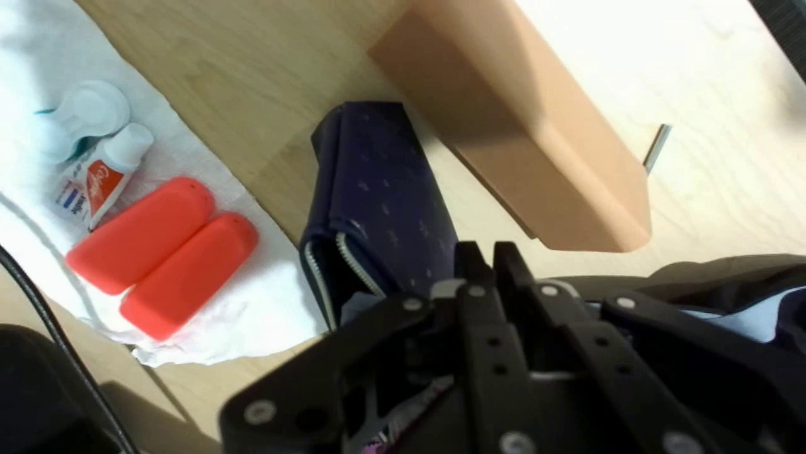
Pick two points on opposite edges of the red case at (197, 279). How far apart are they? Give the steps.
Actual span ≈ 3.8 cm
Edges: (172, 255), (213, 295)
Span in pixels = sqrt((213 - 172)^2 + (295 - 255)^2) = 57 px
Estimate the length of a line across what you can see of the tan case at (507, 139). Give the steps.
Actual span ≈ 7.2 cm
Edges: (471, 171), (576, 82)
Span in pixels = sqrt((576 - 471)^2 + (171 - 82)^2) = 138 px
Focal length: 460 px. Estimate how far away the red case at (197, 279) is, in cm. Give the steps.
Depth = focal length * actual span / span in pixels = 460 * 3.8 / 57 = 30.7 cm
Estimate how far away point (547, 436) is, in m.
0.07
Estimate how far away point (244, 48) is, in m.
0.26
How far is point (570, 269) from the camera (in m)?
0.32
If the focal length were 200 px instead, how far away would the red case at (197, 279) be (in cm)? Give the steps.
Depth = focal length * actual span / span in pixels = 200 * 3.8 / 57 = 13.3 cm
